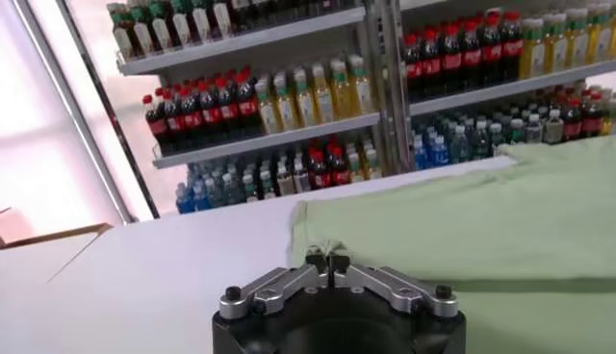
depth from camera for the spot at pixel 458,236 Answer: Approximately 35.0 centimetres.
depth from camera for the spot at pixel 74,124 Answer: Approximately 178.5 centimetres.
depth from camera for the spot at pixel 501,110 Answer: Approximately 134.5 centimetres.
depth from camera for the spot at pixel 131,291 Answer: Approximately 38.5 centimetres.
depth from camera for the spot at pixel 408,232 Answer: Approximately 37.5 centimetres.
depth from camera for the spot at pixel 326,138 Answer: Approximately 138.6 centimetres.
